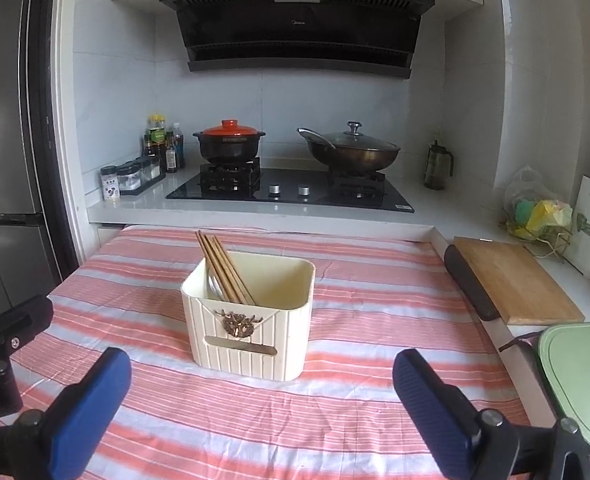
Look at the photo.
pixel (24, 230) behind pixel (88, 432) (depth) ... 73.8 cm
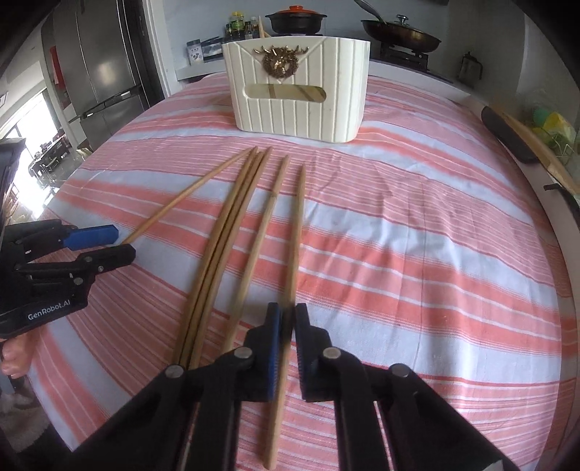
pixel (197, 367) behind pixel (197, 390) (depth) ... 4.4 cm
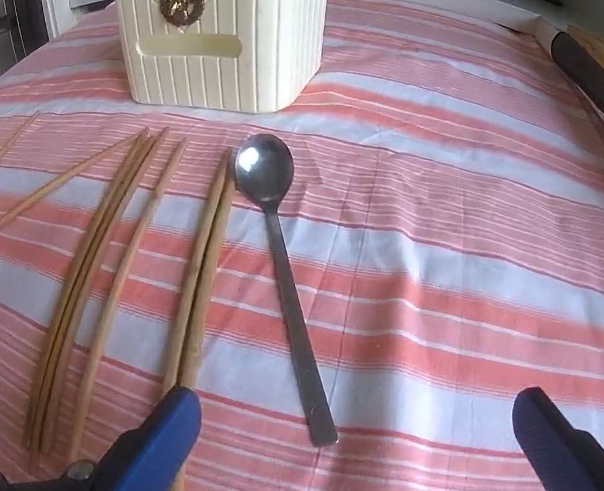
pixel (302, 85) behind pixel (532, 301) (depth) ... 12.9 cm
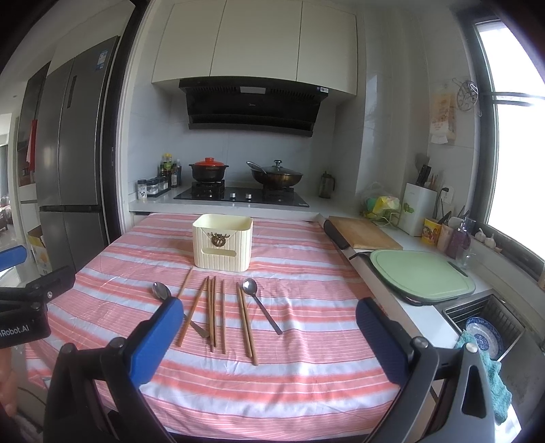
pixel (245, 95) behind pixel (419, 147) (depth) ... 27.1 cm
